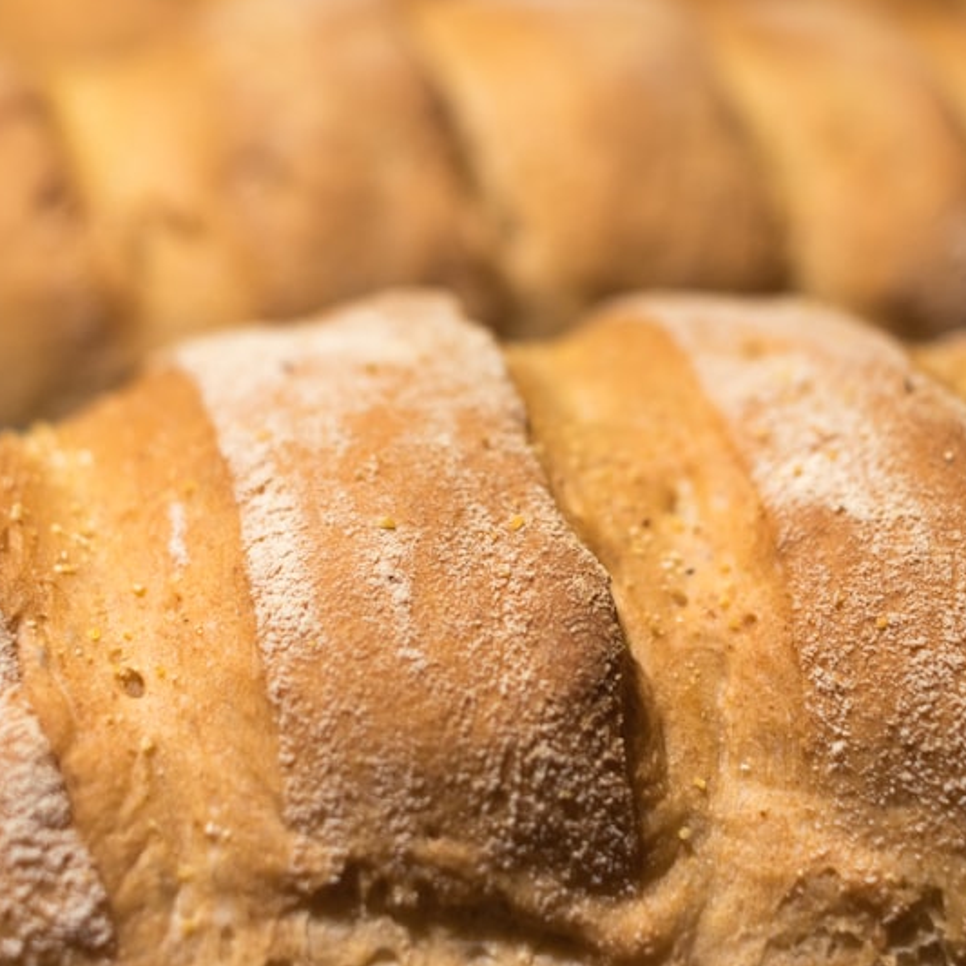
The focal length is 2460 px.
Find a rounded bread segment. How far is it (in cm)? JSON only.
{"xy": [421, 611], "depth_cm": 31.6}
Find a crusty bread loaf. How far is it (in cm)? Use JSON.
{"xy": [511, 189], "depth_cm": 44.7}
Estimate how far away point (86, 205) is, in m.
0.435
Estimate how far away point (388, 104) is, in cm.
44.0
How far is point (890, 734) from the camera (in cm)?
31.9
